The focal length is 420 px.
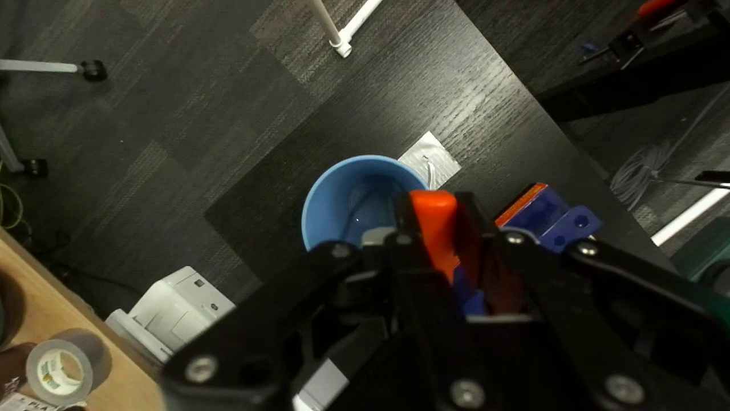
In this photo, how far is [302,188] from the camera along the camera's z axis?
411 millimetres

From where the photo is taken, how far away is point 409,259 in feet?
0.361

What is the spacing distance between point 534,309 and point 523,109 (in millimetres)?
324

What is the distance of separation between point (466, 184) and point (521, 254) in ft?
0.925

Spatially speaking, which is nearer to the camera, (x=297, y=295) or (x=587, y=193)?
(x=297, y=295)

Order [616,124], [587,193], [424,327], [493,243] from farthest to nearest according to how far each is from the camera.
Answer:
1. [616,124]
2. [587,193]
3. [493,243]
4. [424,327]

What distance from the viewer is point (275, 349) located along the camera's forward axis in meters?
0.083

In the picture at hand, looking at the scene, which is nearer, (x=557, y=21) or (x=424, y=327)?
(x=424, y=327)

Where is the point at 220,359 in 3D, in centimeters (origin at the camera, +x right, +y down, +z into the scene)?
(-2.8, 2.9, 8.0)

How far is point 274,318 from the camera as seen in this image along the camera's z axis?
9.1 cm

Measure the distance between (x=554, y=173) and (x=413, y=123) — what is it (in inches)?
5.33

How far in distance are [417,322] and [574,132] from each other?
1.305 metres

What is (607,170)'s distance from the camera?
3.991ft

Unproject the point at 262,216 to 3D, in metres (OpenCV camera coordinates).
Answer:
(-0.104, 0.010, 0.417)

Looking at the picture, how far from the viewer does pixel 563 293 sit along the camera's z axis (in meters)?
0.093

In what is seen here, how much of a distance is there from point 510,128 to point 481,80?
0.169 ft

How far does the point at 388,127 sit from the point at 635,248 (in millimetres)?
247

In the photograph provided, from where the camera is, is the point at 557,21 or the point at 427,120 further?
the point at 557,21

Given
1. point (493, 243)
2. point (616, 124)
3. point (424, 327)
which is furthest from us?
point (616, 124)

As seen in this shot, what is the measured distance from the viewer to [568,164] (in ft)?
1.239

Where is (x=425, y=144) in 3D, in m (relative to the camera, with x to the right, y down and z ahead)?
(0.056, -0.058, 0.389)

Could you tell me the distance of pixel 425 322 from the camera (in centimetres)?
8.3

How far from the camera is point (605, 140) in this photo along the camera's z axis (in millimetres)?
1212
